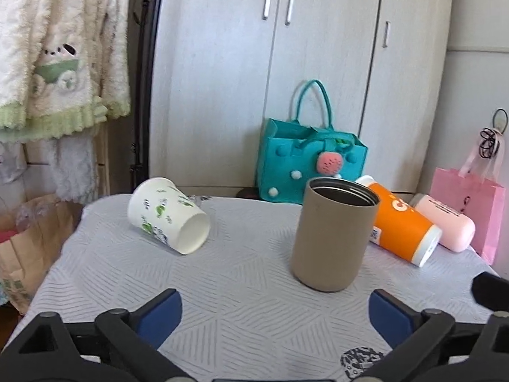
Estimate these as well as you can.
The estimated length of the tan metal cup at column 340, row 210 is 4.6 inches.
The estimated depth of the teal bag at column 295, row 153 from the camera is 33.2 inches.
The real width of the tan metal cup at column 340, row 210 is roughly 2.8 inches.
